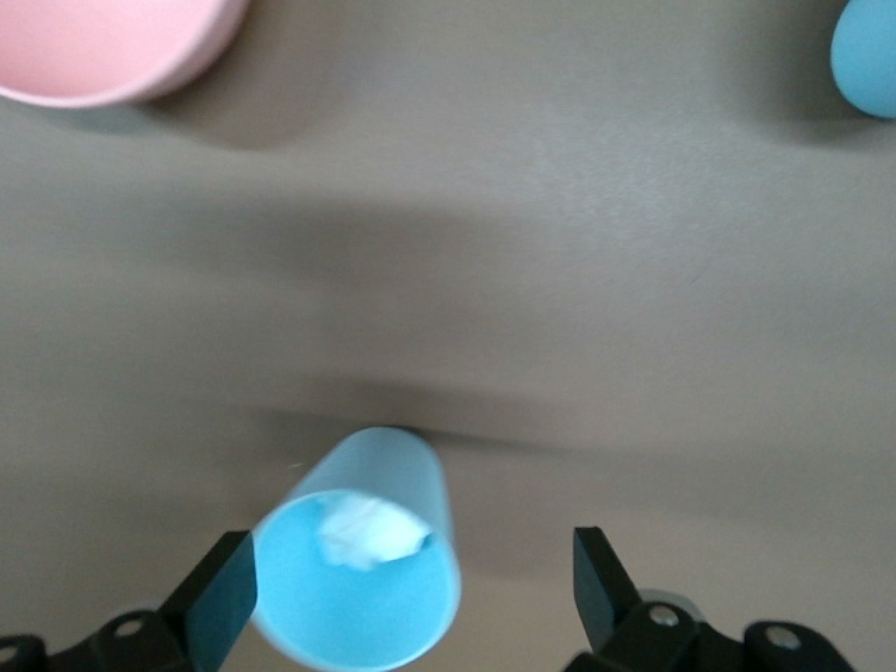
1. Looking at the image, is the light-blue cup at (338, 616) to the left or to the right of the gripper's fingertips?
left
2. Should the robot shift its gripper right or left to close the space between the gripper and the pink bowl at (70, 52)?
left
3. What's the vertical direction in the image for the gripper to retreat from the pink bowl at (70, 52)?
down
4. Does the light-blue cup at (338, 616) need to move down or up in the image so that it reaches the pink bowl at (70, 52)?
up
